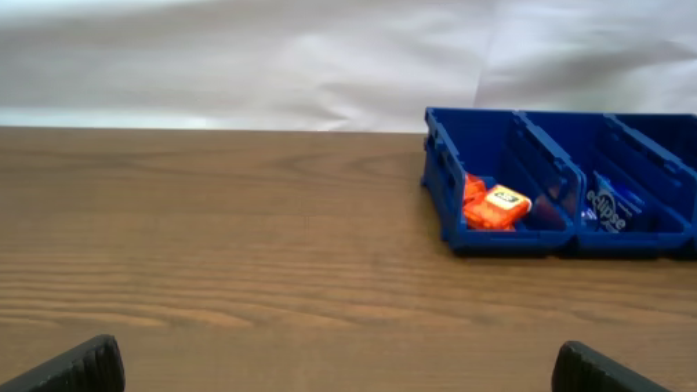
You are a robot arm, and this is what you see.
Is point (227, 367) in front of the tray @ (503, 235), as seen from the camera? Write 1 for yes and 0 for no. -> 1
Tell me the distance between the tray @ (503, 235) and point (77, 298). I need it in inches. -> 13.5in
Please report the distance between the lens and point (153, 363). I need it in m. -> 0.286m
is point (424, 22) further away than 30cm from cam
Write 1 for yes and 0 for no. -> 1
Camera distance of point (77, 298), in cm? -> 33.1cm
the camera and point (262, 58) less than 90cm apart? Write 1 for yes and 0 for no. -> 1
